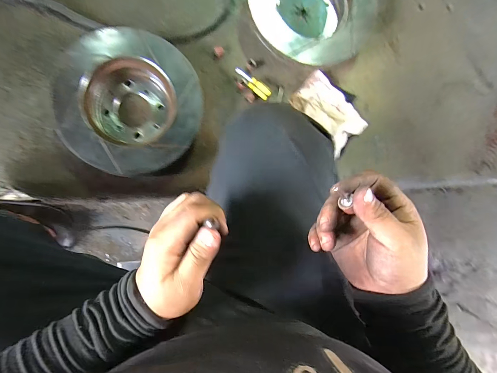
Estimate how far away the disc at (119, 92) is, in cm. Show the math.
Edge pixels: (52, 101), (203, 101)
Actual size parallel to the image plane ≈ 27.5 cm
Apparent size = 203 − 52 = 151 px
Focal length ≈ 260 px
Depth = focal length × actual size / apparent size = 260 × 27.5 / 151 = 47.4 cm
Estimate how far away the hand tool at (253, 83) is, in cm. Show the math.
Edge pixels: (235, 69), (269, 96)
Actual size parallel to the image plane ≈ 8.8 cm
Apparent size = √((269 − 235)² + (96 − 69)²) = 43 px
Depth = focal length × actual size / apparent size = 260 × 8.8 / 43 = 53.2 cm
